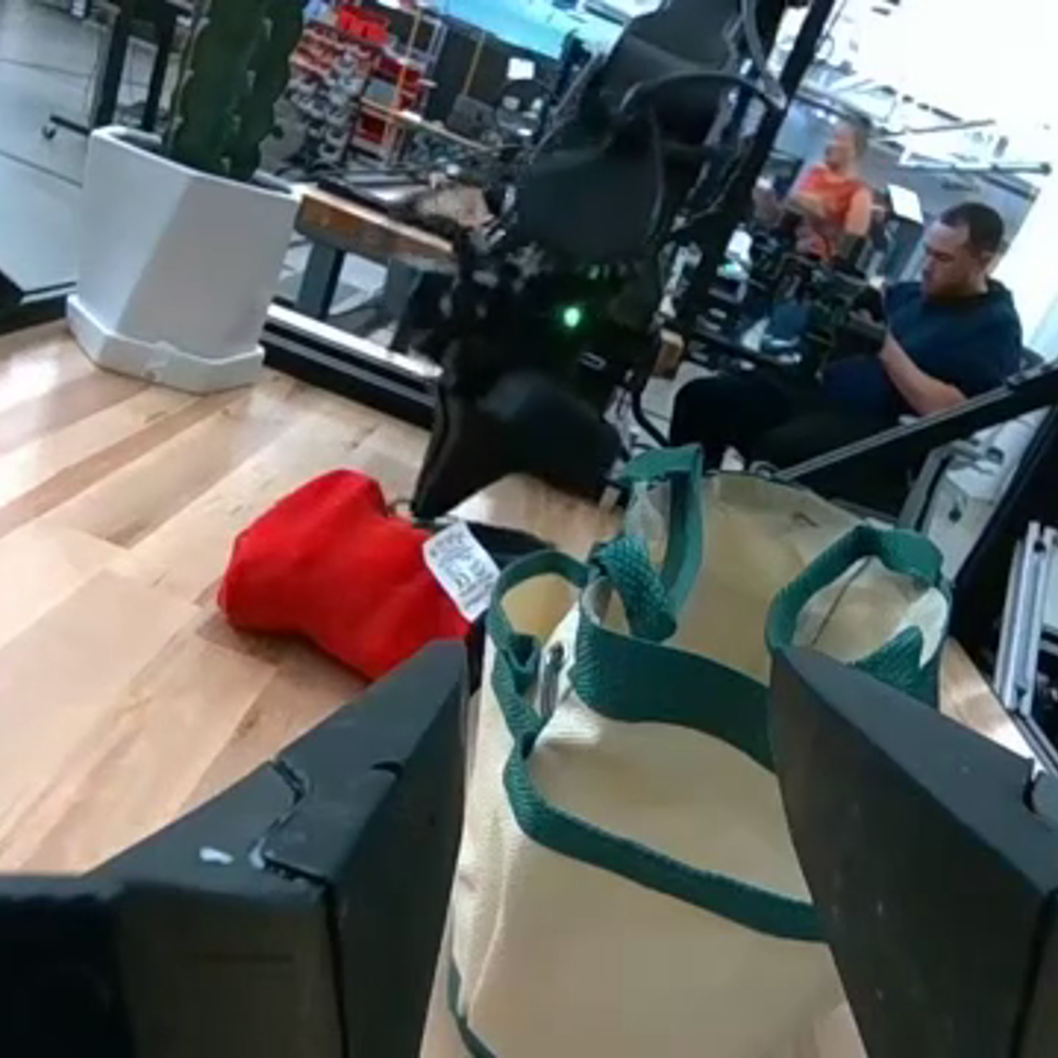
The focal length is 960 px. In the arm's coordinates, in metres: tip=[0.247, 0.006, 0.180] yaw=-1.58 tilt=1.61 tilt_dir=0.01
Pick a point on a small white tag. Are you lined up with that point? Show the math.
Small white tag: at (459, 562)
Going straight down, the gripper lands: below the image
Gap right in the image ≈ -0.012 m
Gap up in the image ≈ 0.272 m
Image right, in the arm's axes = (cos(yaw), sin(yaw)) = (cos(-1.58), sin(-1.58)) = (-0.009, -1.000)
Image up, in the arm's axes = (-sin(yaw), cos(yaw)) = (1.000, -0.009)
Move = gap right * image right + gap up * image up = -0.012 * (-0.009, -1.000) + 0.272 * (1.000, -0.009) = (0.272, 0.010) m
Goal = tip + move = (0.247, 0.006) + (0.272, 0.010) = (0.519, 0.016) m
Length of the move = sqrt(0.272^2 + 0.010^2) = 0.272 m
Lined up (within 0.02 m)? 0.272 >= 0.02, so no
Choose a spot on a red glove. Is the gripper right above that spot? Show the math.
Red glove: at (330, 583)
Going straight down, the gripper lands: below the image
Gap right in the image ≈ -0.059 m
Gap up in the image ≈ 0.273 m
Image right, in the arm's axes = (cos(yaw), sin(yaw)) = (cos(-1.58), sin(-1.58)) = (-0.009, -1.000)
Image up, in the arm's axes = (-sin(yaw), cos(yaw)) = (1.000, -0.009)
Move = gap right * image right + gap up * image up = -0.059 * (-0.009, -1.000) + 0.273 * (1.000, -0.009) = (0.274, 0.057) m
Goal = tip + move = (0.247, 0.006) + (0.274, 0.057) = (0.521, 0.063) m
Length of the move = sqrt(0.274^2 + 0.057^2) = 0.280 m
Lined up (within 0.02 m)? 0.280 >= 0.02, so no
